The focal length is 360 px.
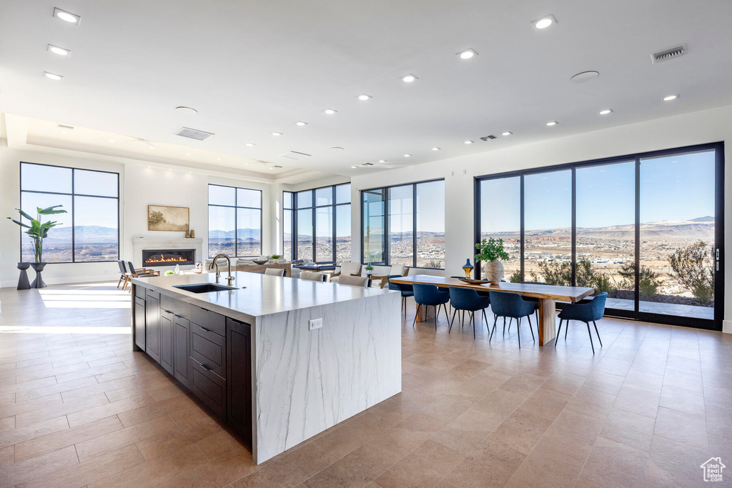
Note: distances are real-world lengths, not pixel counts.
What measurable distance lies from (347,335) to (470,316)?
4167 mm

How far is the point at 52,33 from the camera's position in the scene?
3166 millimetres

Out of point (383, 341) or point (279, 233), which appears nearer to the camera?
point (383, 341)

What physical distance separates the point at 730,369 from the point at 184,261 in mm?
13012

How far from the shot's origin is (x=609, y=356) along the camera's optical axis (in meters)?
4.00

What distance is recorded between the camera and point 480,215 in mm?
7906

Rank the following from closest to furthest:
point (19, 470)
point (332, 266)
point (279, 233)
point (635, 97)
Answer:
point (19, 470), point (635, 97), point (332, 266), point (279, 233)

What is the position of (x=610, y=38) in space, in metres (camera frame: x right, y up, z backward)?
(2.24, 1.89, -3.27)

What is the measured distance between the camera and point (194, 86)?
429 cm

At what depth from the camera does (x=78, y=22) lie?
299 cm

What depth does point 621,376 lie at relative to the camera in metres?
3.39

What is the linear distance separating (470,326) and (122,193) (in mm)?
11016

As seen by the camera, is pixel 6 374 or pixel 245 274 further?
pixel 245 274

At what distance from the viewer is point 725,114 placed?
5051 millimetres

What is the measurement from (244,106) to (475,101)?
316 cm

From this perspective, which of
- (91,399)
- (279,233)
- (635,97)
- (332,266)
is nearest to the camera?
(91,399)

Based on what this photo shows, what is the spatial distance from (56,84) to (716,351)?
8.41 metres

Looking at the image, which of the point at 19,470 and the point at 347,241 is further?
the point at 347,241

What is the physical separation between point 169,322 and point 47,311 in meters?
4.95

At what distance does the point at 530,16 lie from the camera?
116 inches

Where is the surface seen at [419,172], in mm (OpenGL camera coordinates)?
(1357, 1797, -8953)

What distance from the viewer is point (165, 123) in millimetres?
5691

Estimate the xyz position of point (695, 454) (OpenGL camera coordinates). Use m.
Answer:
(1.99, -1.28, -2.15)
